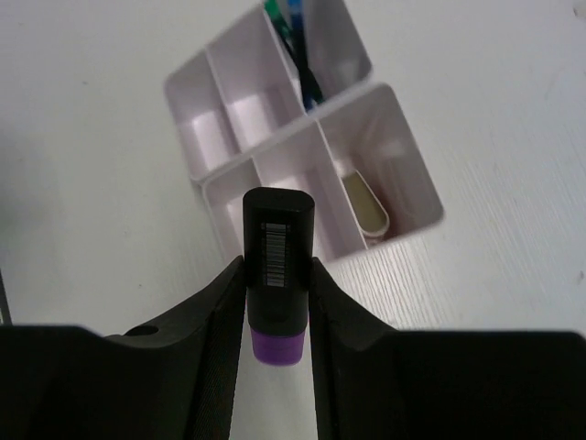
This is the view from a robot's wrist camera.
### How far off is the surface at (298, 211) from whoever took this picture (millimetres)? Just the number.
120

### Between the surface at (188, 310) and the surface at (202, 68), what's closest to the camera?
surface at (188, 310)

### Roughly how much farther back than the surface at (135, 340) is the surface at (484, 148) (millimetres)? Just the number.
281

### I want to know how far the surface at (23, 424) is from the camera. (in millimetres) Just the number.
29

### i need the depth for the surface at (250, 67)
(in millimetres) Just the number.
319

